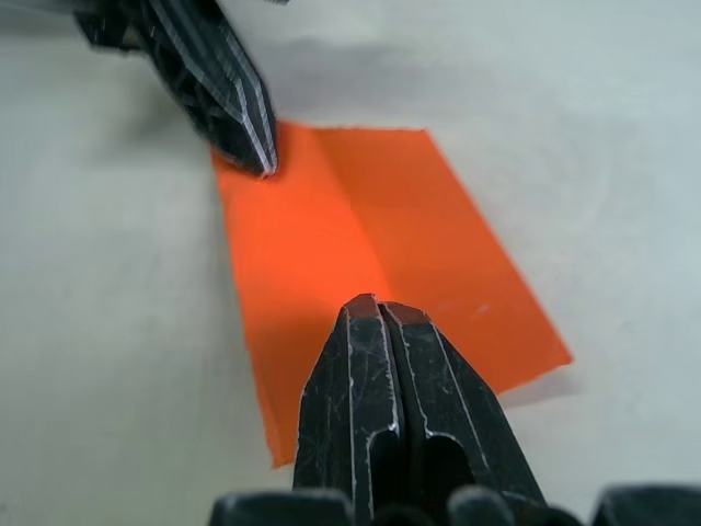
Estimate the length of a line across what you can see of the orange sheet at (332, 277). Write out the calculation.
True size ≈ 7.8 cm
Edges: (242, 308), (486, 226)
Apparent size = √((486 - 242)² + (308 - 226)²) = 257 px
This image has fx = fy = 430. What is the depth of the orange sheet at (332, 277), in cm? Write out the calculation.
Distance from the camera = focal length × true size / apparent size = 430 × 7.8 / 257 = 13.1 cm
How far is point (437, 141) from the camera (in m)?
0.15
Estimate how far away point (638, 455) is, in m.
0.10
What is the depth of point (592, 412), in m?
0.10
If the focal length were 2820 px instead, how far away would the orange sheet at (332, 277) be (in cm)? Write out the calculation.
Distance from the camera = focal length × true size / apparent size = 2820 × 7.8 / 257 = 85.6 cm
